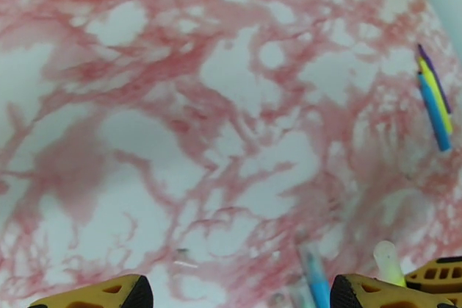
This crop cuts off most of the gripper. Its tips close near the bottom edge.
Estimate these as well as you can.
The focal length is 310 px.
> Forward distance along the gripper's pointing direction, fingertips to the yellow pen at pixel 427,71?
The remaining forward travel before the fingers are even with the yellow pen at pixel 427,71 is 329 mm.
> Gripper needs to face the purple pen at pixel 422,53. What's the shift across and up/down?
To face the purple pen at pixel 422,53 head-on, the hand should translate 276 mm to the right and 16 mm up.
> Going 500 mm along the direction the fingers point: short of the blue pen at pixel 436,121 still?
no
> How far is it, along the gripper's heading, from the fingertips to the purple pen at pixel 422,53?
Ignoring sideways offset, the purple pen at pixel 422,53 is ahead of the fingertips along the gripper's pointing direction by 355 mm.
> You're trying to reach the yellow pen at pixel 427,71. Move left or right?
Compared with the jaws, the yellow pen at pixel 427,71 is off to the right.
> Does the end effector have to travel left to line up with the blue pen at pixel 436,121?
no
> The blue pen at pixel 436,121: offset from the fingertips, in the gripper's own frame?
Using the gripper's own axes, the move from the fingertips to the blue pen at pixel 436,121 is 271 mm to the right, 64 mm down and 279 mm forward.
